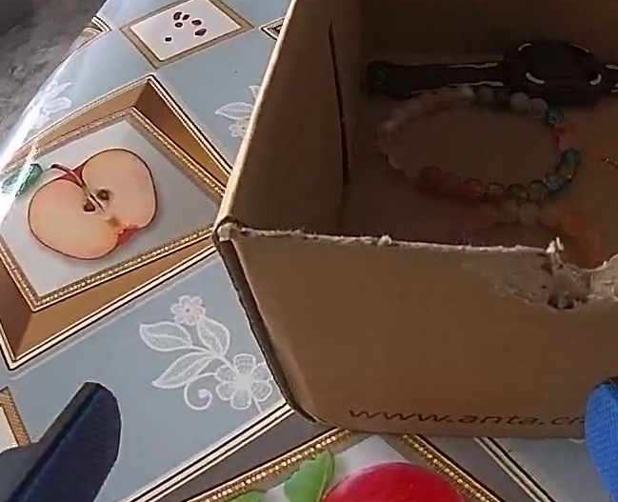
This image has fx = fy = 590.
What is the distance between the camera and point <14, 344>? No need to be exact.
9 in, roughly.

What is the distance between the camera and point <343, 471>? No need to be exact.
8 in, roughly.

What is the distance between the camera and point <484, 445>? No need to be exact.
7 in, roughly.

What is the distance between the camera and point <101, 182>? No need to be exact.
11 in, roughly.

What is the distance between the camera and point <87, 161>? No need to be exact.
11 in, roughly.

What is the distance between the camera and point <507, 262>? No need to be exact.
4 in, roughly.

